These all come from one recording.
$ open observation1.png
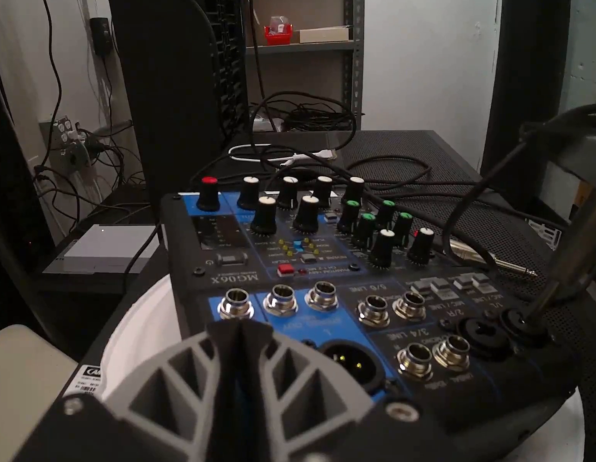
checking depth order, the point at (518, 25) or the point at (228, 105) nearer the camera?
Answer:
The point at (228, 105)
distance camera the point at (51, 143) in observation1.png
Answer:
47.8 inches
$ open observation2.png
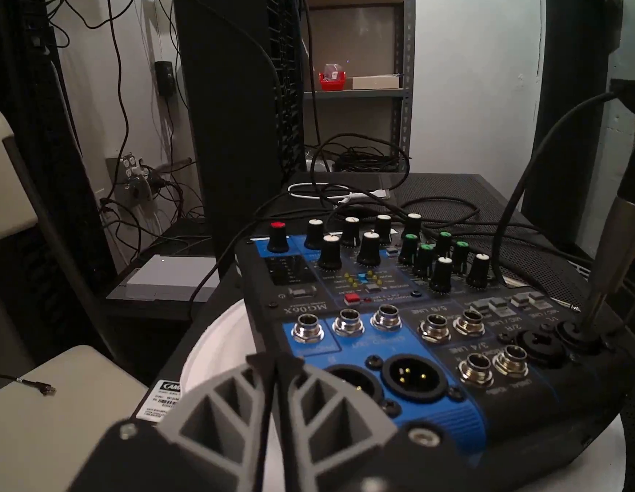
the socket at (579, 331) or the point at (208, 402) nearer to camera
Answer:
The point at (208, 402)
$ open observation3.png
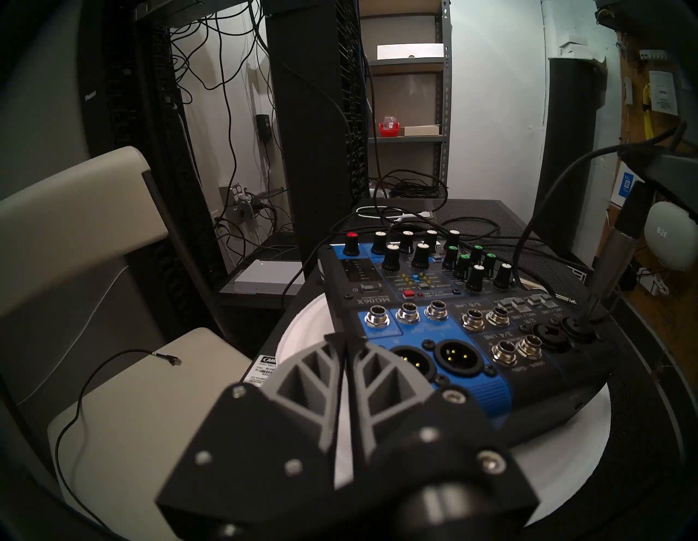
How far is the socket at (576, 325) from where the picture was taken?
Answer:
5.0 inches
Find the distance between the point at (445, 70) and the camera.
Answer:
47.5 inches
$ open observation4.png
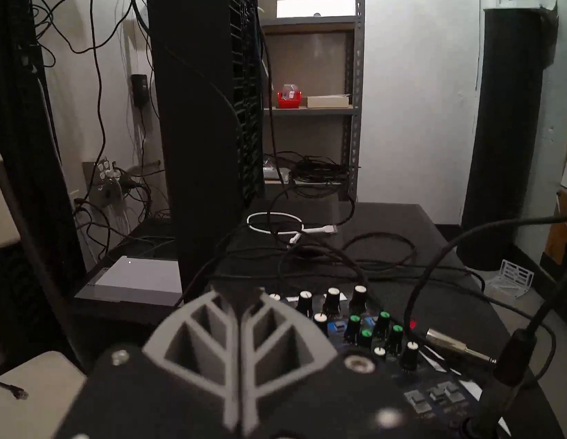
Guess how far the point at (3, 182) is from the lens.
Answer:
19.0 inches
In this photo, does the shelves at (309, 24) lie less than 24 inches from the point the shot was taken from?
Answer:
No
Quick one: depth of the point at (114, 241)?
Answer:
57.5 inches
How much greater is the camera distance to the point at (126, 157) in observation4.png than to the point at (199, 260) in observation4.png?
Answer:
39.9 inches
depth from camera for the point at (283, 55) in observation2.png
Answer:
24.9 inches
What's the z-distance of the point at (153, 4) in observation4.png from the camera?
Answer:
18.8 inches
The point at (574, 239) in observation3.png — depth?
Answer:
58.2 inches
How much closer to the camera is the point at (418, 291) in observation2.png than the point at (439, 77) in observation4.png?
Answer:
59.0 inches
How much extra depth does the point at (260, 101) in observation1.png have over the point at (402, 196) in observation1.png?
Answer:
54.6 inches
